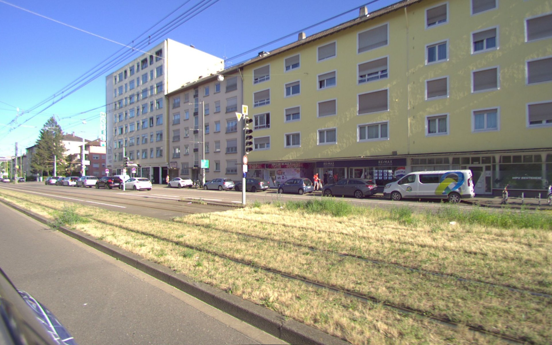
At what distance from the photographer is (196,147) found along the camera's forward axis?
145 feet

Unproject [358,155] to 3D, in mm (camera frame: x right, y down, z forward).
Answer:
(8040, -1414, 26729)

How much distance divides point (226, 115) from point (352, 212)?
3254 cm

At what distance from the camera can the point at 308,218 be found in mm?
9643

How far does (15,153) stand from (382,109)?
70.2 metres

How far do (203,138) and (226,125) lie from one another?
545 cm

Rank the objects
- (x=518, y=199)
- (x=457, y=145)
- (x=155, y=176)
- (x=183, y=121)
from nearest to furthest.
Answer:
(x=518, y=199) → (x=457, y=145) → (x=183, y=121) → (x=155, y=176)

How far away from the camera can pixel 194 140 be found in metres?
44.8

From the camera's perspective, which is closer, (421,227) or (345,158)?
(421,227)

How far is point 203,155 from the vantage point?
43.0 m

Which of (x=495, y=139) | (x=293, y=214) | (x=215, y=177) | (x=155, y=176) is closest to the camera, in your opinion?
(x=293, y=214)

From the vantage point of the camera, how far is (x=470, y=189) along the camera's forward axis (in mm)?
17284

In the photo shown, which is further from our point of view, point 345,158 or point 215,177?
point 215,177

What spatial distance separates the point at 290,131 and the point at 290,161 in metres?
3.23

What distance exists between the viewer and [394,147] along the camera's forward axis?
80.6ft

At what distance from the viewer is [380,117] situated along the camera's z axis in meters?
25.4

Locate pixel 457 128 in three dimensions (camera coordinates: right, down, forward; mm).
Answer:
(13975, -3142, 21536)

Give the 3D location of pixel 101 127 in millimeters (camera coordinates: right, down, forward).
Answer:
(-40206, -10046, 67584)

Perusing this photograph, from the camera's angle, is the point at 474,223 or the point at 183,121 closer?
the point at 474,223

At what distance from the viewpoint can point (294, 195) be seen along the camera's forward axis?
88.2 feet

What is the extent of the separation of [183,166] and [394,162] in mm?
33297

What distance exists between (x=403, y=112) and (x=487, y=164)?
714 cm

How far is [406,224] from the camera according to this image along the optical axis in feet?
26.5
